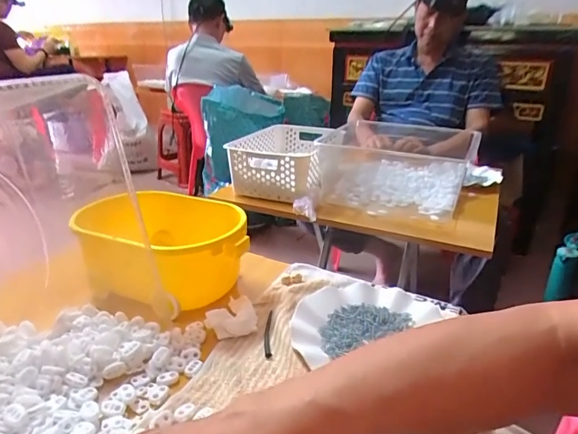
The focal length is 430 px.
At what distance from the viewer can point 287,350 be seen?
475mm

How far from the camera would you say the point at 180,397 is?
0.418 meters

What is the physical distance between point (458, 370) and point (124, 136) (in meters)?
2.782

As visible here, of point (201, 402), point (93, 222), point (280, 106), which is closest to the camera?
point (201, 402)

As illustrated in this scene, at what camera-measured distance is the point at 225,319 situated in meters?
0.508

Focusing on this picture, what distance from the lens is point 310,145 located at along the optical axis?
1153 mm

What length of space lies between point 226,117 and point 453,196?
97.1 cm

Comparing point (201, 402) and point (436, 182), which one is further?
point (436, 182)

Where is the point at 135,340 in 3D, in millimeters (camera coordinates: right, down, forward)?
(-165, 132, 457)

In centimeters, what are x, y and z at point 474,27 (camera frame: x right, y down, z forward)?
(79.6, -81.5, 183.0)

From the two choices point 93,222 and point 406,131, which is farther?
point 406,131

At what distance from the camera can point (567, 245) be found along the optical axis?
1452mm

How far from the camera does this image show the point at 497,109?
1653 millimetres

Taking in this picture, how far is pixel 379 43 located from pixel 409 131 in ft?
2.299

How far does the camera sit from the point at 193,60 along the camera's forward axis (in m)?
1.908

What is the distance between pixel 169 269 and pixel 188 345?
0.290 ft

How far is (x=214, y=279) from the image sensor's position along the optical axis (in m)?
0.530

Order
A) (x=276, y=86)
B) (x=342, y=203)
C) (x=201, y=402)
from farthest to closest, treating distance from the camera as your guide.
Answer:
1. (x=276, y=86)
2. (x=342, y=203)
3. (x=201, y=402)

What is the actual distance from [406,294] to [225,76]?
64.52 inches

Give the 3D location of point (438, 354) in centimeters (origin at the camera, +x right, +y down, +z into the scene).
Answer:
(10.4, 9.6, 29.7)

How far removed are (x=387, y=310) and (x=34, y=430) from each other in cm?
38.8

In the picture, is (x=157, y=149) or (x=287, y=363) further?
(x=157, y=149)

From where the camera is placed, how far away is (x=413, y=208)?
3.047ft
